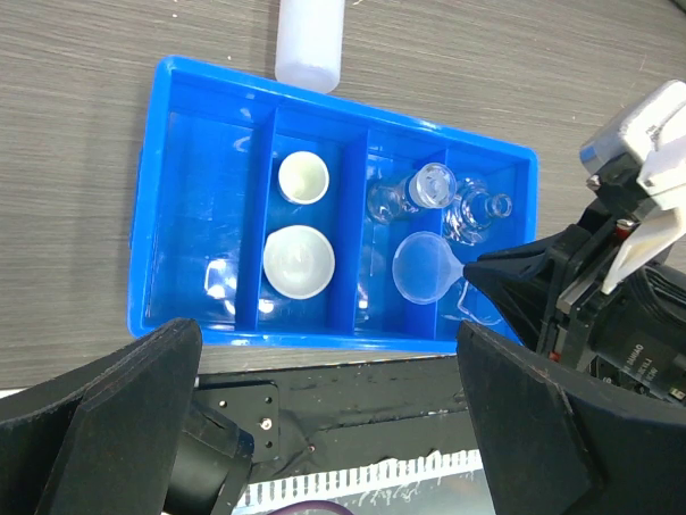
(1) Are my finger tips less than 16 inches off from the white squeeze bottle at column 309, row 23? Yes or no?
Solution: Yes
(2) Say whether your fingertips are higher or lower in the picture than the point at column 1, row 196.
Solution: Lower
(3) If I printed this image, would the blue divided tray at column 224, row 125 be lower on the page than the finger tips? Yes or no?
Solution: No
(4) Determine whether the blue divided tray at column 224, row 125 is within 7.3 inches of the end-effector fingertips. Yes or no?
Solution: No
